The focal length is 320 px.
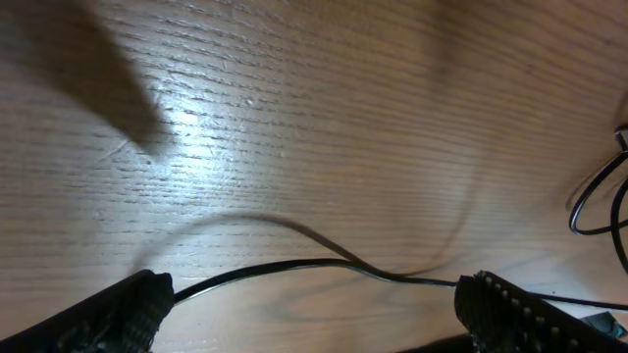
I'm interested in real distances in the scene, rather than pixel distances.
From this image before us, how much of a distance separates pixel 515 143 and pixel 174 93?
16.4 cm

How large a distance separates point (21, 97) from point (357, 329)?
28.8 cm

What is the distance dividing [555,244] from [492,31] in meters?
0.274

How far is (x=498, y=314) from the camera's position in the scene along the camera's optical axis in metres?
0.082

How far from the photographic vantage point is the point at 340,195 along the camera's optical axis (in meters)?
0.151

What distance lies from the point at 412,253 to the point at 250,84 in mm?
167

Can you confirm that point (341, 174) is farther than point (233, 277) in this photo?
No

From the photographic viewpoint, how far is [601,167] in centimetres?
21.7

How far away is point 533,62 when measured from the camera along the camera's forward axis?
0.131 m

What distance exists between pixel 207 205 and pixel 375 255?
11.6cm

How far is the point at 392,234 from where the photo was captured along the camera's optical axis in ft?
0.627

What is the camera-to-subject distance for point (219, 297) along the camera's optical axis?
7.10 inches

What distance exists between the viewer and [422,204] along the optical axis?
0.179 meters

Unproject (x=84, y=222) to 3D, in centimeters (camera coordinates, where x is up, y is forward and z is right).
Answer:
(-1.7, 11.6, -8.6)

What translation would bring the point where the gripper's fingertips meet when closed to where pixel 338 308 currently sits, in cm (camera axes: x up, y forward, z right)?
(-6.6, 14.7, 1.7)

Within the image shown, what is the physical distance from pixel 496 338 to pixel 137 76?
0.120 meters

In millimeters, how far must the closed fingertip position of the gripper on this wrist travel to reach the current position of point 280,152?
52

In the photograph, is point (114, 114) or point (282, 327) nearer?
point (114, 114)

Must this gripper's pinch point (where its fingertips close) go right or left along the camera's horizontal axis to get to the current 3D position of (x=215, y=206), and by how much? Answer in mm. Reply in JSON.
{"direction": "left", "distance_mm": 41}

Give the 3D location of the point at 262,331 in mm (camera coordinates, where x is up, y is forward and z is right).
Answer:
(-113, 231, -40)

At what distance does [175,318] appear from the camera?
182 millimetres

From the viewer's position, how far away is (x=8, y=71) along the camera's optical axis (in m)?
0.078

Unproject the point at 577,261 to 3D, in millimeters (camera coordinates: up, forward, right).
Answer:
(-98, 365, 301)

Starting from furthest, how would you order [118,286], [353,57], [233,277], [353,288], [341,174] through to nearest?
1. [353,288]
2. [233,277]
3. [341,174]
4. [353,57]
5. [118,286]

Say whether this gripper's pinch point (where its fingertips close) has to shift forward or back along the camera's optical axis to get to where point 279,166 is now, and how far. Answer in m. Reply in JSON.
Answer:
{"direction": "forward", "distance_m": 0.032}

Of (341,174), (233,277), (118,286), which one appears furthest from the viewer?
(233,277)

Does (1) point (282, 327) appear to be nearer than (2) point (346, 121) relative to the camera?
No
